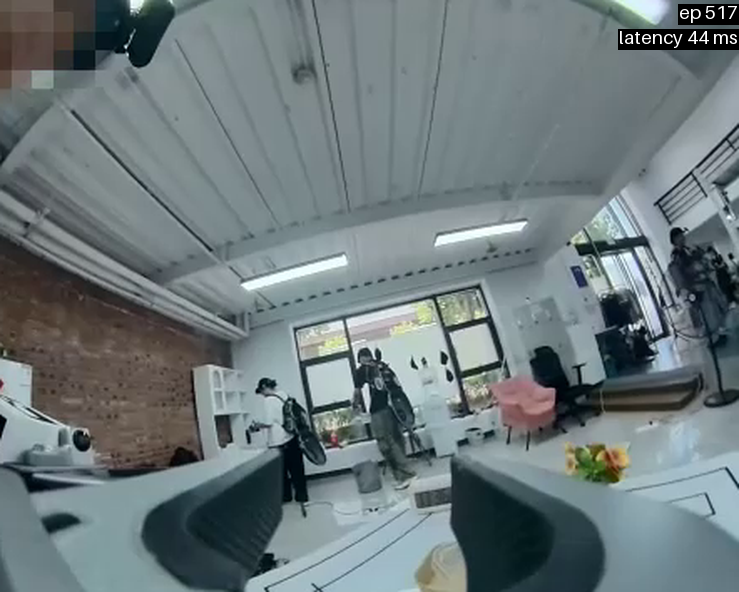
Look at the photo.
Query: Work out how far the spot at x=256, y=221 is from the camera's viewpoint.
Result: 7.7 ft.
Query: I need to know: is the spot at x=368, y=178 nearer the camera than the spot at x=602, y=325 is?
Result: Yes.
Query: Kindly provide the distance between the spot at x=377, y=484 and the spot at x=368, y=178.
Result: 10.5 ft.
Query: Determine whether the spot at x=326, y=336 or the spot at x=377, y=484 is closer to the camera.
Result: The spot at x=377, y=484.
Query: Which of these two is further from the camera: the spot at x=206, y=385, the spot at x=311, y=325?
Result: The spot at x=311, y=325.
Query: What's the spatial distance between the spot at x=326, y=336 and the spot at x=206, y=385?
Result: 6.2 ft.
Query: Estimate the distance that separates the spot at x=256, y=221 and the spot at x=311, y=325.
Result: 6.7 ft.
